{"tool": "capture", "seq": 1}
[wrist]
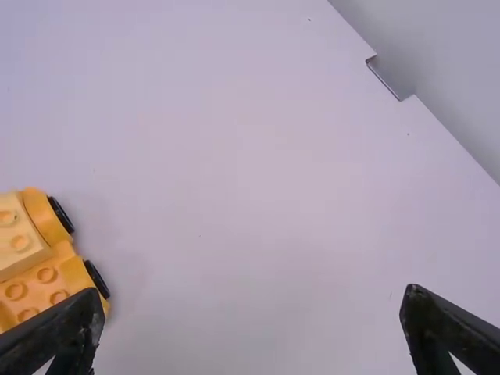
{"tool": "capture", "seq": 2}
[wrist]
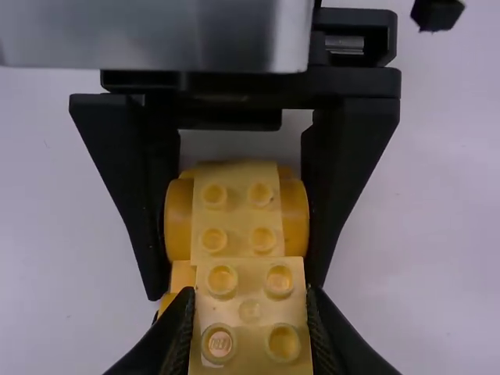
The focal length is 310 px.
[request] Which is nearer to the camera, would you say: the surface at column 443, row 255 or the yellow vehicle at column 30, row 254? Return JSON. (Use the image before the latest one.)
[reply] {"result": "yellow vehicle at column 30, row 254"}
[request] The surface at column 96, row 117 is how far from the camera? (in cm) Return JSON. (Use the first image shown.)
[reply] {"result_cm": 24.2}
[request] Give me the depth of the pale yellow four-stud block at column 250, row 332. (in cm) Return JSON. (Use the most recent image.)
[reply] {"result_cm": 8.4}
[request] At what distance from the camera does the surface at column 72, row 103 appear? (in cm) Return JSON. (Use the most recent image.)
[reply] {"result_cm": 9.0}
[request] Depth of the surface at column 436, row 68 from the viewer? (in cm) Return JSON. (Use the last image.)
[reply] {"result_cm": 20.4}
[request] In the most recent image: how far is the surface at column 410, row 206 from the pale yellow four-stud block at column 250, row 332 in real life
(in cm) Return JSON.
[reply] {"result_cm": 11.5}
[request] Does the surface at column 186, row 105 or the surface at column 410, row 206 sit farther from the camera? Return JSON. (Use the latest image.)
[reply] {"result": "surface at column 410, row 206"}
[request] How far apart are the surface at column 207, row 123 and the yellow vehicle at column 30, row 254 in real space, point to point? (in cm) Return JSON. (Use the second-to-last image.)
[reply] {"result_cm": 16.2}
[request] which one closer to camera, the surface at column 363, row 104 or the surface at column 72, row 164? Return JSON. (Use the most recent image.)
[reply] {"result": "surface at column 363, row 104"}
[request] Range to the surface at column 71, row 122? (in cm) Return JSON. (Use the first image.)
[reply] {"result_cm": 23.5}
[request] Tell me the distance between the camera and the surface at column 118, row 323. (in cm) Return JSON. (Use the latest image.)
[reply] {"result_cm": 12.9}
